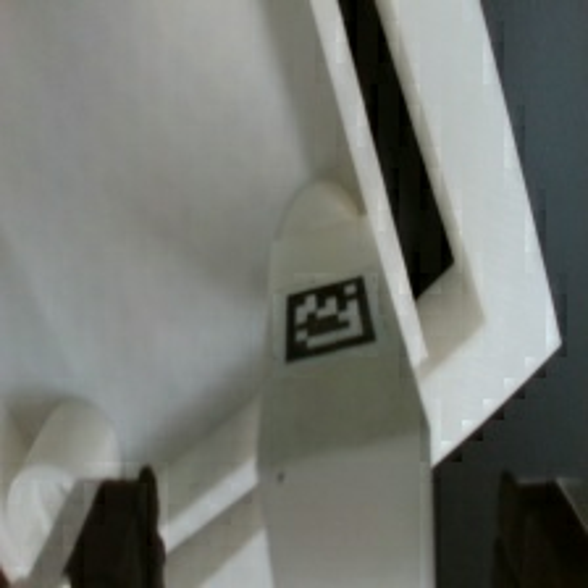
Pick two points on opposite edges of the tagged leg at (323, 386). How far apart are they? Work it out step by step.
Physical size ≈ 3.0 cm
Edges: (264, 390), (411, 382)
Size in the image = √((411 − 264)² + (390 − 382)²) = 147 px
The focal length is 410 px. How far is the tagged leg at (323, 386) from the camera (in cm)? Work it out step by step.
Depth = focal length × physical size ÷ size in the image = 410 × 3.0 ÷ 147 = 8.4 cm
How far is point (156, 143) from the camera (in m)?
0.15
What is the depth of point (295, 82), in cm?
14.3
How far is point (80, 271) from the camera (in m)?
0.16
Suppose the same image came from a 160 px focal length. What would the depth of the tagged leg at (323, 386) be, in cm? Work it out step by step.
Depth = focal length × physical size ÷ size in the image = 160 × 3.0 ÷ 147 = 3.3 cm
